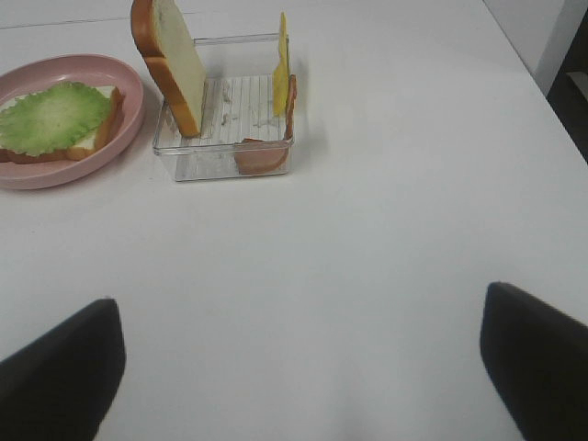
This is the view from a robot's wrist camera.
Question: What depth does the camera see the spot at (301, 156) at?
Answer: The image puts the spot at (301, 156) at a depth of 47.2 centimetres.

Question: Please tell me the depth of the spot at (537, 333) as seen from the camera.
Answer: The distance from the camera to the spot at (537, 333) is 9.6 centimetres.

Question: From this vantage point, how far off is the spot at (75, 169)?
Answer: Measured from the camera, the spot at (75, 169) is 44.6 centimetres away.

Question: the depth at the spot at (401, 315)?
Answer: In this image, the depth of the spot at (401, 315) is roughly 35.4 centimetres.

